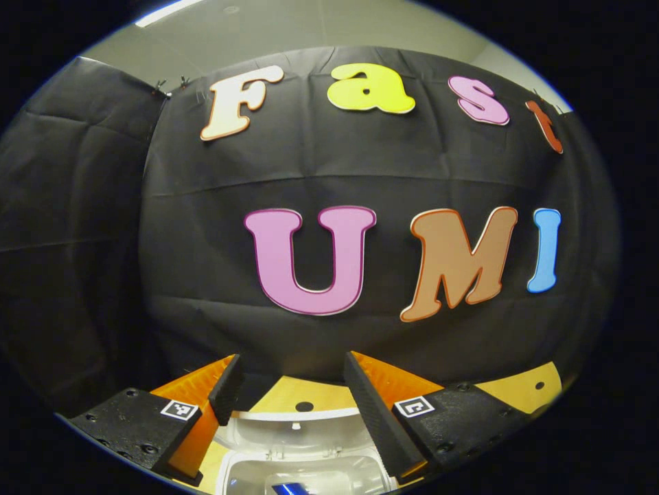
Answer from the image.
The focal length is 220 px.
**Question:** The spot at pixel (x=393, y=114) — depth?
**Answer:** Its depth is about 16.9 inches.

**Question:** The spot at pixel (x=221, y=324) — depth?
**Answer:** Its depth is about 22.2 inches.

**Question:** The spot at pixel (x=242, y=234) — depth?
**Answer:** Its depth is about 20.3 inches.

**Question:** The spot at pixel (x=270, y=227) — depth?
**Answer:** Its depth is about 19.6 inches.

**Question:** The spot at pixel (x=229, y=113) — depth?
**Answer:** Its depth is about 18.5 inches.

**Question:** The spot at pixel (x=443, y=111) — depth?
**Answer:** Its depth is about 15.8 inches.

